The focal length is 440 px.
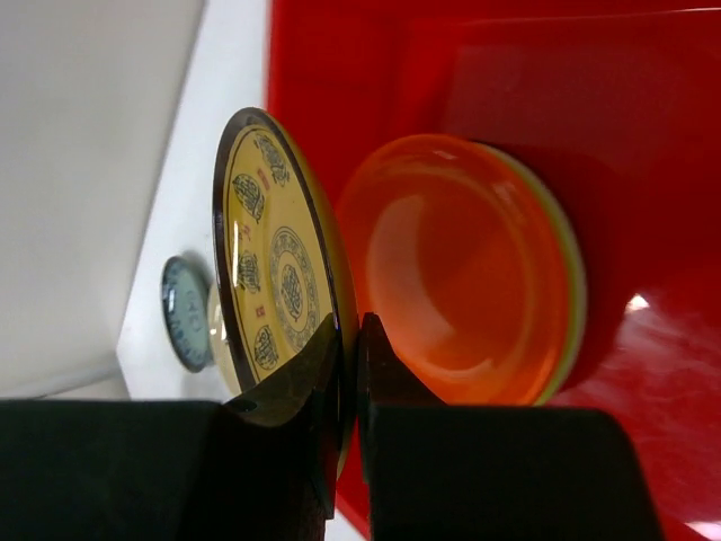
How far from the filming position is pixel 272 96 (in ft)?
0.796

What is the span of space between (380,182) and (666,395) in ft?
0.525

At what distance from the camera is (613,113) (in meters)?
0.187

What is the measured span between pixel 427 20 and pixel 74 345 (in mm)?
908

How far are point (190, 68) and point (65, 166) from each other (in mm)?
192

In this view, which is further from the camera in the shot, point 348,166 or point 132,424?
point 348,166

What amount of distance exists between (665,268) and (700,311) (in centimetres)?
2.1

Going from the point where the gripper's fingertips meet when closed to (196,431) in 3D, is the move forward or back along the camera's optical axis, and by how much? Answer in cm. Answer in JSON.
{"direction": "back", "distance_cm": 11.7}

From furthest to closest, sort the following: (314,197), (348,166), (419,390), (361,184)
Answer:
1. (348,166)
2. (361,184)
3. (314,197)
4. (419,390)

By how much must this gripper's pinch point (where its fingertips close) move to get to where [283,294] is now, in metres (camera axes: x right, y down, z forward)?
(-0.033, -0.007, 0.050)

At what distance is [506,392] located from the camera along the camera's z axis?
198mm

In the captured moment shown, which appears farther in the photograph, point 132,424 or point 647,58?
point 647,58

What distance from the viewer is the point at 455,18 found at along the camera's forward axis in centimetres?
23.2

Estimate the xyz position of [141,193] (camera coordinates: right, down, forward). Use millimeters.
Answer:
(-323, -104, 618)

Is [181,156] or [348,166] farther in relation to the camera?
[181,156]

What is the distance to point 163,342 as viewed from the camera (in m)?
0.692

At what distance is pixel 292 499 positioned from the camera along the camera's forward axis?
0.197 feet

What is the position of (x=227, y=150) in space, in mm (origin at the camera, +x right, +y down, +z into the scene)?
(-66, -54, 204)

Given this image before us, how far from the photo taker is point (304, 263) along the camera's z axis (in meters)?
0.175

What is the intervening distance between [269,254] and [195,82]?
37.9 cm

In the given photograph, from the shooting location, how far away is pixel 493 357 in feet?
0.653

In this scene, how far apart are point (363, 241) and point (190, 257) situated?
388mm

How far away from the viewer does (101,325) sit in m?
0.843

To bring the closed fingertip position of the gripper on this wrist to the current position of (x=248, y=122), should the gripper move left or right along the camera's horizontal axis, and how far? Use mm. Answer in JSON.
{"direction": "left", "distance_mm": 43}

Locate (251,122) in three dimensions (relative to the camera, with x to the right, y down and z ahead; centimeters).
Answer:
(-4.7, -5.7, 17.3)

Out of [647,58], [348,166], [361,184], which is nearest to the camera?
[647,58]

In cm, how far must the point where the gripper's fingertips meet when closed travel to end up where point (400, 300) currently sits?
9.0
